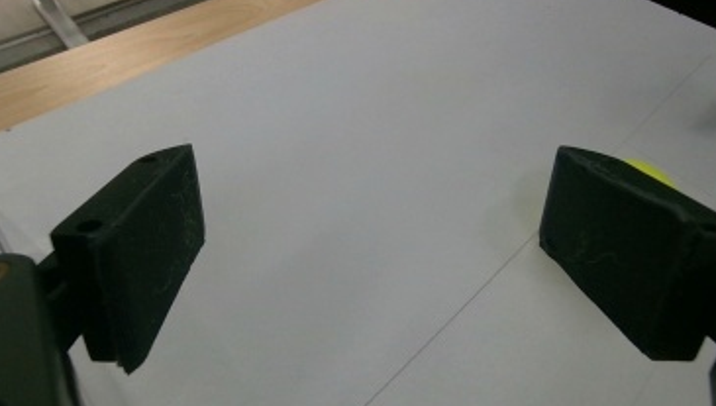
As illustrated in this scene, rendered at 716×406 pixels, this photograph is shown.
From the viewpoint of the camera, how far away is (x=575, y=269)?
9.1 cm

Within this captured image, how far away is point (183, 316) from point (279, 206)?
8.7 cm

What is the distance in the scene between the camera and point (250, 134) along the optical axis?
0.309 m

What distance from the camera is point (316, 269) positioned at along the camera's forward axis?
24.8 centimetres

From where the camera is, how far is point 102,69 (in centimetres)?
37.4

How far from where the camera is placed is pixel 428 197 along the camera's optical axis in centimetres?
28.9

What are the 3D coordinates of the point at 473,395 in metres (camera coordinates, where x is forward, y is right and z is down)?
(0.215, 0.058, 0.097)

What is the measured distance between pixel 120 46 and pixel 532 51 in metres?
0.391

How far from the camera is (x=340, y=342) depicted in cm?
22.4

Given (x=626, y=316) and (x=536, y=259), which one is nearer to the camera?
(x=626, y=316)

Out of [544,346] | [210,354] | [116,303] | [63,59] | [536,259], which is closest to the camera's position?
[116,303]

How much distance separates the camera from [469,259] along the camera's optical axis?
0.862 feet

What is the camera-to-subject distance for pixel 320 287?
242 mm

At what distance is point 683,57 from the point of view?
1.405 feet

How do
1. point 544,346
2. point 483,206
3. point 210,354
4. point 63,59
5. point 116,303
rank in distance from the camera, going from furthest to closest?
1. point 63,59
2. point 483,206
3. point 544,346
4. point 210,354
5. point 116,303

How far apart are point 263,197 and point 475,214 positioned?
0.458 feet

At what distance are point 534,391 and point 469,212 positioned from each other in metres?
0.112

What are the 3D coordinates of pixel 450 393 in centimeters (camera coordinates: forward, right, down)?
(21.5, 4.6, 9.6)

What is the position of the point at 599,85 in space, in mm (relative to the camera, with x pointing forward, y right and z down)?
(385, 215, -105)

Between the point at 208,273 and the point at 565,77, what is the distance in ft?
1.131

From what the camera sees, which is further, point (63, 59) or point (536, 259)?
point (63, 59)

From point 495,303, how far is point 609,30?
0.357 m

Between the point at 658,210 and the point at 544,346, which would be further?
the point at 544,346
